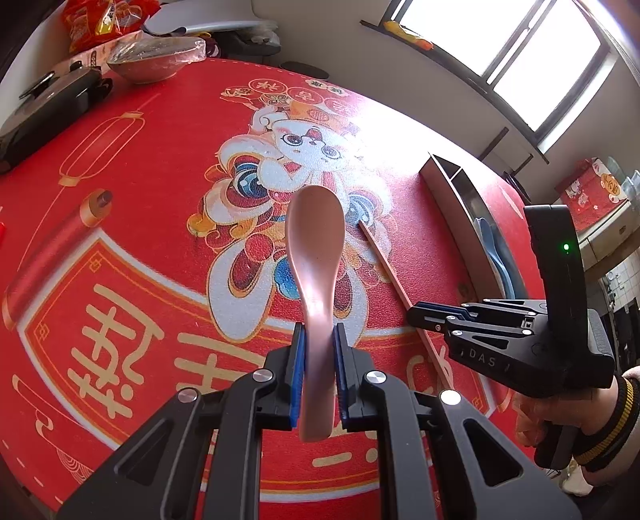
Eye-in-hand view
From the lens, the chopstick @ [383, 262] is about 0.231 meters away.
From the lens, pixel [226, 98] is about 0.297 meters away.
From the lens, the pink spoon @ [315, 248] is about 0.138 meters away.
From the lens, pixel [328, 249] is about 0.139 meters away.
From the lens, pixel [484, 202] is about 0.322 meters away.
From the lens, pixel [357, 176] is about 0.289 meters away.
